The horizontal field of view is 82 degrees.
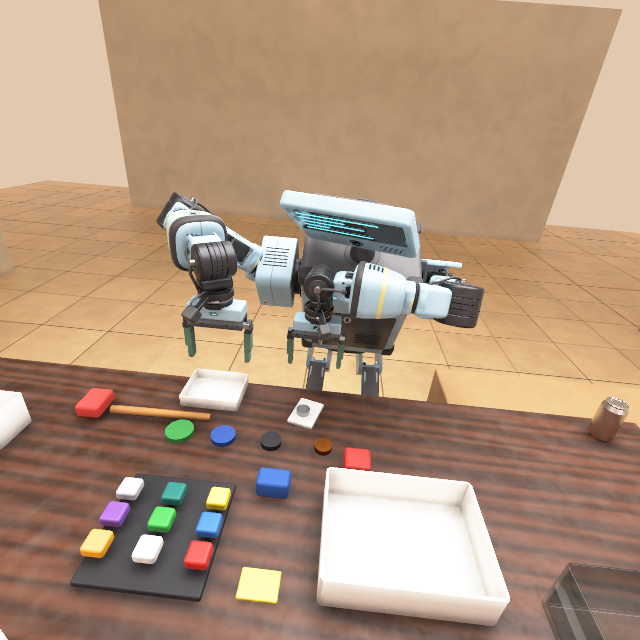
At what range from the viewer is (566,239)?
640.8 centimetres

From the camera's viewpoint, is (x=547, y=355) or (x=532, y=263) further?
(x=532, y=263)

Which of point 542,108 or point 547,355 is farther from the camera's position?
point 542,108

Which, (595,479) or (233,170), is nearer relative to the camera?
(595,479)

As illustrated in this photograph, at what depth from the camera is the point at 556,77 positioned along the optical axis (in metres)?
5.015

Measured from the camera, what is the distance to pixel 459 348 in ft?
9.466

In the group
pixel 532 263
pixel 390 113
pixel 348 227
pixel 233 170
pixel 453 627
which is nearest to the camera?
pixel 453 627

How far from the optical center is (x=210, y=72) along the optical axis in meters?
5.271

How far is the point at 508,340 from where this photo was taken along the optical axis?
3057 millimetres

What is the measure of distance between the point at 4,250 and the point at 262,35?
4188 mm

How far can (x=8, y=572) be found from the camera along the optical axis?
62.9 centimetres

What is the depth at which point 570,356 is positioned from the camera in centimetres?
290.1

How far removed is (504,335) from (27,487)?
10.543 feet

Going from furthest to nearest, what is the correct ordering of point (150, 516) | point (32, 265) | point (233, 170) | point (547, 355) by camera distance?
point (233, 170) → point (32, 265) → point (547, 355) → point (150, 516)

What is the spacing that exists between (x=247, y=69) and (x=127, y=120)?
201.7cm

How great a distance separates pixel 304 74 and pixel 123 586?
602.1 centimetres

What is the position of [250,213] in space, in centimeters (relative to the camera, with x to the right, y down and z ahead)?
(-115.8, -177.5, 616.3)

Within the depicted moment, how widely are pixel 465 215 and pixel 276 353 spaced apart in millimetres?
4641

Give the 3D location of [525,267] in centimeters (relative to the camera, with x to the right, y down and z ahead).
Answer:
(268.7, -68.6, 483.5)

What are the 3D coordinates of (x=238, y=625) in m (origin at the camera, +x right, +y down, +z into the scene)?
(-0.129, 0.485, 0.587)

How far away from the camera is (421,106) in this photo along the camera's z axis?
5282 mm

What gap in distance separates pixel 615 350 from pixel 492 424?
279.0cm

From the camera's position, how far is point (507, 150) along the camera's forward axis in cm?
546.4
